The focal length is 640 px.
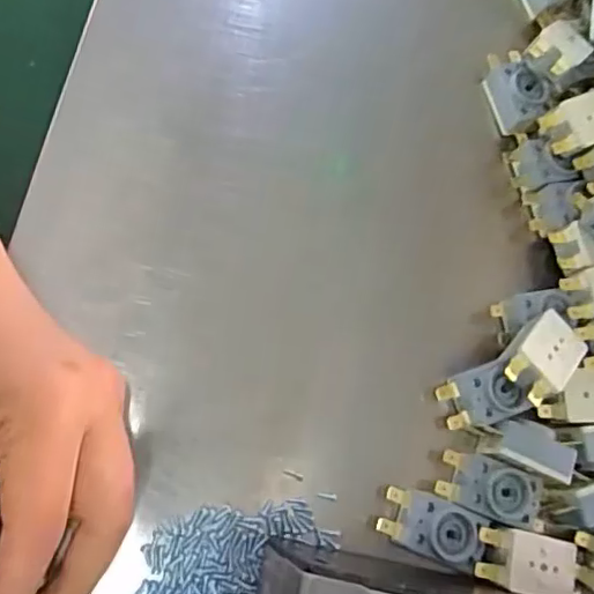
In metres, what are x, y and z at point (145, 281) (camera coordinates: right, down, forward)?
(-0.108, -0.011, 0.449)

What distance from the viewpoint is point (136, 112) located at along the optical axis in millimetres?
406

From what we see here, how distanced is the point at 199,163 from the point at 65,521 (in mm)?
265

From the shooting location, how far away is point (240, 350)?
45.8 cm

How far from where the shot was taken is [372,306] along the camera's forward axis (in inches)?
17.37

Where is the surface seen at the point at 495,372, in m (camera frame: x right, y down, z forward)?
(0.097, 0.037, 0.322)

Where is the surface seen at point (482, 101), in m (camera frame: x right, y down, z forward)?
(0.111, -0.118, 0.389)

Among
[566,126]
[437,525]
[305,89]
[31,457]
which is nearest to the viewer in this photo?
[31,457]

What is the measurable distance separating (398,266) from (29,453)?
0.926 ft

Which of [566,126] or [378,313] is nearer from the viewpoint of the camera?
[566,126]

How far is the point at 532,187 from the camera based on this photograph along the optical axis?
1.200 ft

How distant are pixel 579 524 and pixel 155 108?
33.1 centimetres

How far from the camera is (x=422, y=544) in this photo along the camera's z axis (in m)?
0.30

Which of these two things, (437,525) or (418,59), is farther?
(418,59)

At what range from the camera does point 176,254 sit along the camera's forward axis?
0.45 m

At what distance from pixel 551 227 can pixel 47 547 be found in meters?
0.29

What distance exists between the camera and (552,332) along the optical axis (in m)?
0.31

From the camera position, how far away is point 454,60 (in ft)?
1.29

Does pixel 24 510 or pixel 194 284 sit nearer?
pixel 24 510

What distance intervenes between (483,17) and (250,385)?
0.29m

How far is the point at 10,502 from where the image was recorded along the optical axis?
0.668 ft

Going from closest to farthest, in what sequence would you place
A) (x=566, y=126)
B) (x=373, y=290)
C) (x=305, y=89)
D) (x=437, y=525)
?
(x=437, y=525)
(x=566, y=126)
(x=305, y=89)
(x=373, y=290)

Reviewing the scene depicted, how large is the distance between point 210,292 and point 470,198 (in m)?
0.19
